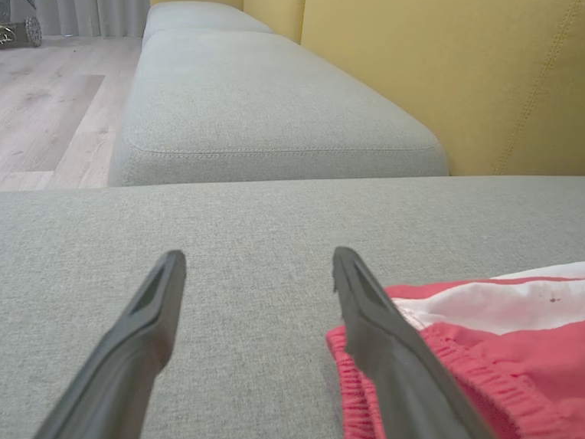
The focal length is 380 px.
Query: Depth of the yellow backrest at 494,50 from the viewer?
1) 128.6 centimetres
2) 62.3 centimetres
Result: 2
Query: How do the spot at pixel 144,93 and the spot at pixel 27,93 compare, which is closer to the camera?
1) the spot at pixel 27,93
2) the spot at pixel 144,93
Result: 2
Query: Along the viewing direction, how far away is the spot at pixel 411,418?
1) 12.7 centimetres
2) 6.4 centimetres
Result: 2
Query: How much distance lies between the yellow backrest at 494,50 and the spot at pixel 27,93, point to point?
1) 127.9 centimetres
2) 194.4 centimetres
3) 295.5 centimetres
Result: 2
